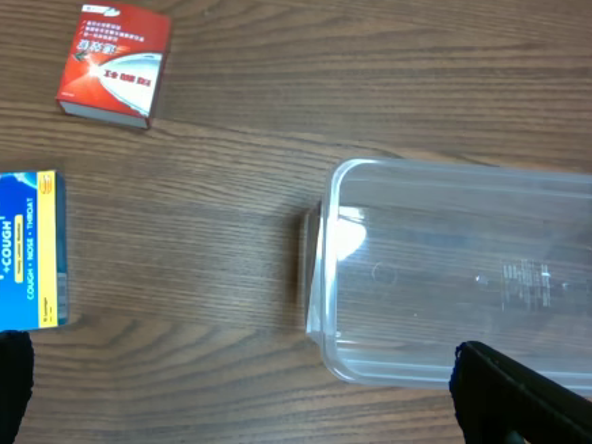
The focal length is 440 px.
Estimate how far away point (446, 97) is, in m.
0.394
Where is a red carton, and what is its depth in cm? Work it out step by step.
Pixel: (117, 57)
Opposite edges: (102, 118), (128, 4)
Span in the image = sqrt((128 - 102)^2 + (118 - 4)^2) = 117 px
Real span ≈ 9.2 cm
Distance from the camera = focal length * real span / span in the image = 440 * 9.2 / 117 = 34.6 cm
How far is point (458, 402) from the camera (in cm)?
9.3
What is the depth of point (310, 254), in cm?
35.3
